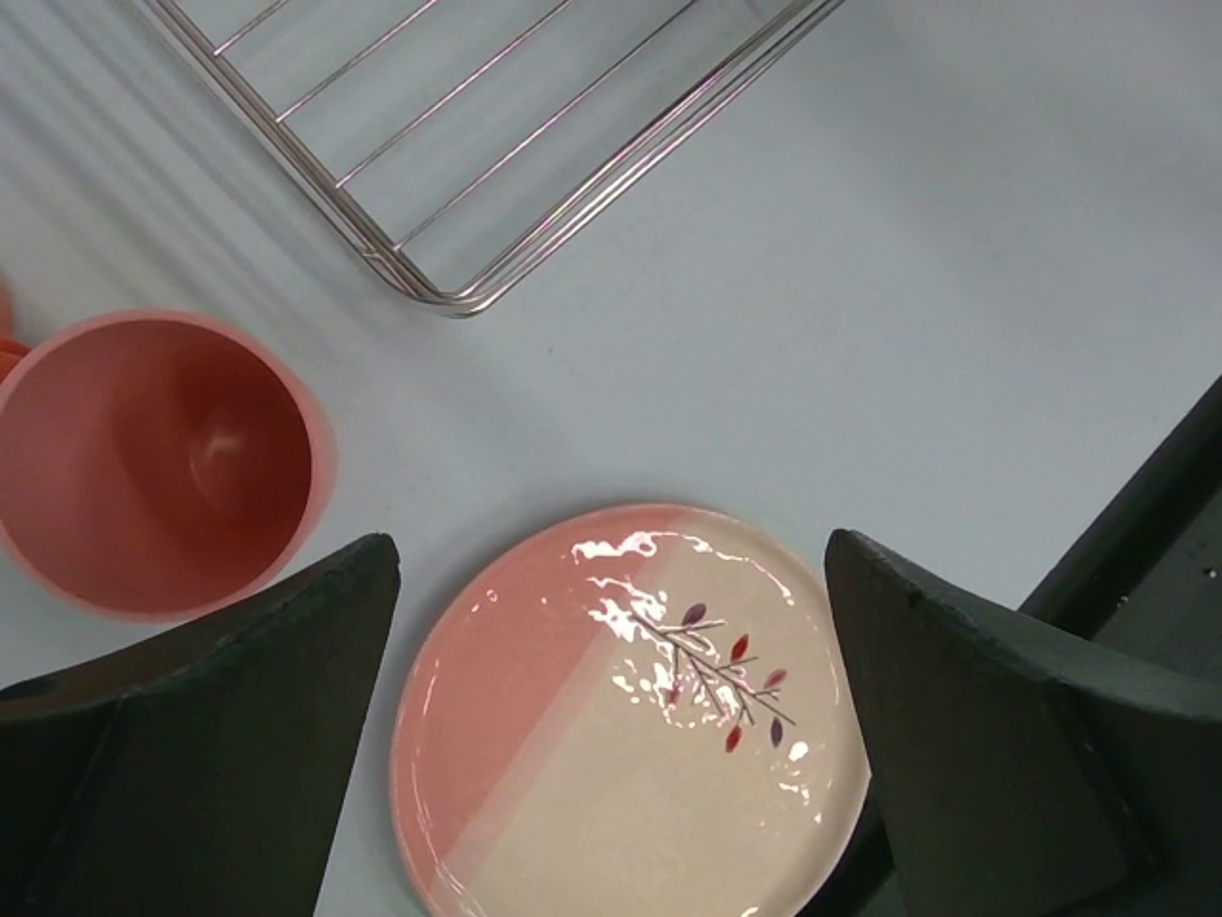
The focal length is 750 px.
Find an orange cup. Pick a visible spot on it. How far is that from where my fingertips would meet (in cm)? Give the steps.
Where the fingertips would meet: pixel (608, 553), depth ≈ 14.9 cm
Orange cup: pixel (153, 459), depth ≈ 25.4 cm
Forward = object depth - fingertip depth = 25.4 - 14.9 = 10.5 cm
Right of the fingertips ≈ -15.7 cm
Down from the fingertips ≈ -1.9 cm
Straight-line distance = √(forward² + right² + down²) = √(10.5² + (-15.7)² + (-1.9)²) = 19.0 cm
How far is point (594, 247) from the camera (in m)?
0.311
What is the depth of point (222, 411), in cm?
27.5
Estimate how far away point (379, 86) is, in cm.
28.9
